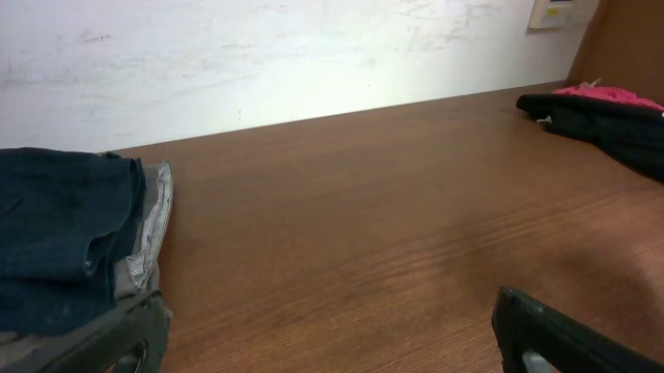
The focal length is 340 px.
[INFO] closest between the spot at (x=382, y=353) and the spot at (x=174, y=97): the spot at (x=382, y=353)
[INFO] the spot at (x=271, y=18) z distance from camera: 54.9 cm
[INFO] camera depth of the spot at (x=61, y=49): 45.9 cm
[INFO] the spot at (x=222, y=164) camera distance: 51.1 cm
[INFO] camera depth of the spot at (x=249, y=282): 32.2 cm
[INFO] camera range to the spot at (x=610, y=232): 38.8 cm
